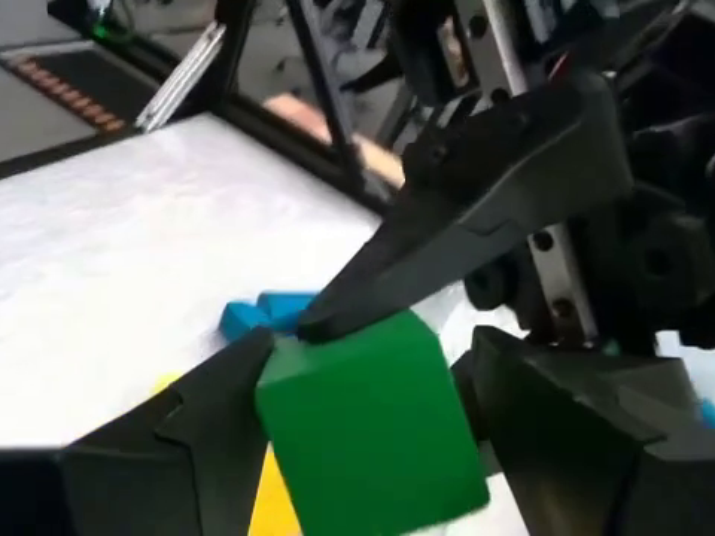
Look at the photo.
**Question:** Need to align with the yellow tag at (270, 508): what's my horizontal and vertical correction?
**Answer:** Translate 3.9 centimetres to the left and 16.6 centimetres down.

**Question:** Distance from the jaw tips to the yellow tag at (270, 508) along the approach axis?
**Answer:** 10.9 centimetres or so.

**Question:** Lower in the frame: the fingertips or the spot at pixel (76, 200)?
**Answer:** The fingertips are lower in the frame.

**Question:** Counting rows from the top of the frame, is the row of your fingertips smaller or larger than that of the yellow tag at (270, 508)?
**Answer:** The row number is smaller for the fingertips.

